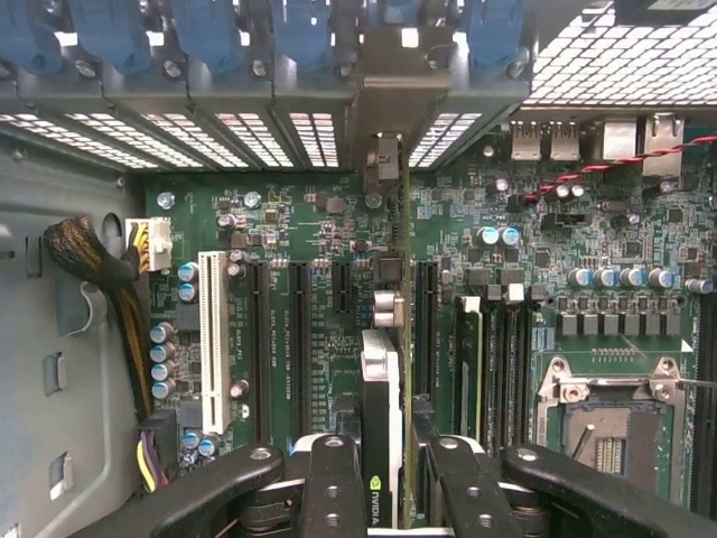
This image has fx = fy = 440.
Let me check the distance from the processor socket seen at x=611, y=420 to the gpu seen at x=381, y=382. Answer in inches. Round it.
Roughly 6 inches in a straight line.
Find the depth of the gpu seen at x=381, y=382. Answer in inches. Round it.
About 5 inches from the camera.
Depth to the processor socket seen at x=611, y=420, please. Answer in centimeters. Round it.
Roughly 22 centimeters.
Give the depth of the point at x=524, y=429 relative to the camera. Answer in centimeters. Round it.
Close to 22 centimeters.
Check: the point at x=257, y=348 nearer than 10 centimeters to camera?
No
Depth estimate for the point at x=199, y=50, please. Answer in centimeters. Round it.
Approximately 9 centimeters.
